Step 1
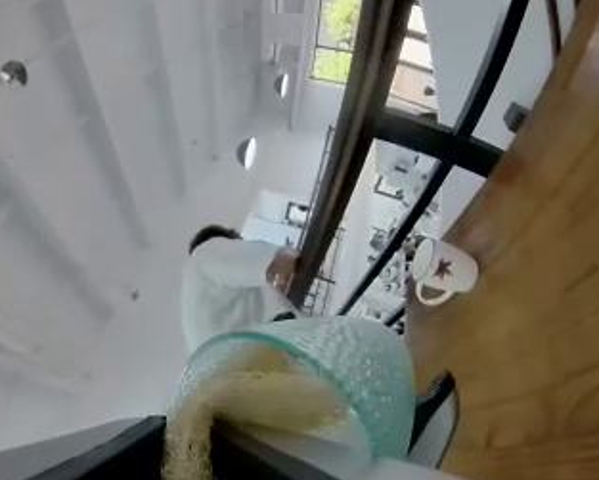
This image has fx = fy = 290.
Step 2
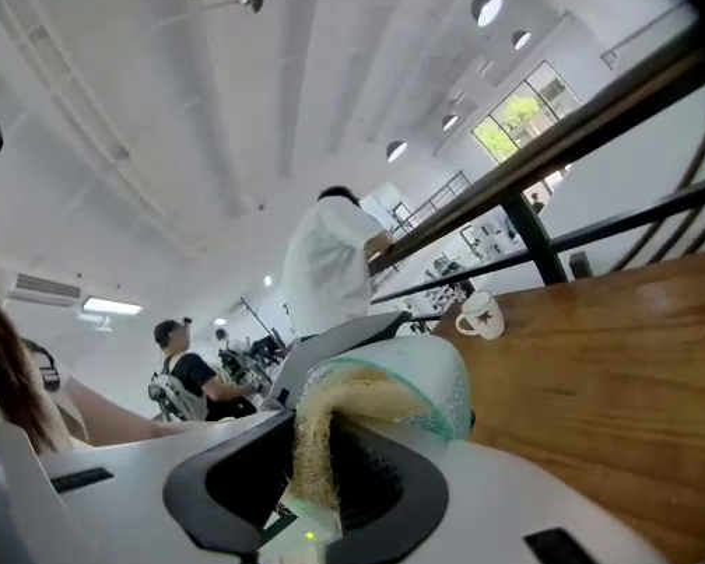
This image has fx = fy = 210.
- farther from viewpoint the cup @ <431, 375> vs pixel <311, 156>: pixel <311, 156>
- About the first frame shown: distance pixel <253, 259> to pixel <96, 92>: 3.04 m
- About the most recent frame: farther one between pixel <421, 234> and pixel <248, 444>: pixel <421, 234>
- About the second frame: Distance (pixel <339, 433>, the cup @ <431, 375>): 0.05 m
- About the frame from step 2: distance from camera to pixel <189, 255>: 3.29 m
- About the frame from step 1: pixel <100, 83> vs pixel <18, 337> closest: pixel <18, 337>
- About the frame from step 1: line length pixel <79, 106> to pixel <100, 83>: 0.37 m
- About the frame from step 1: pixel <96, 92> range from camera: 2.49 m
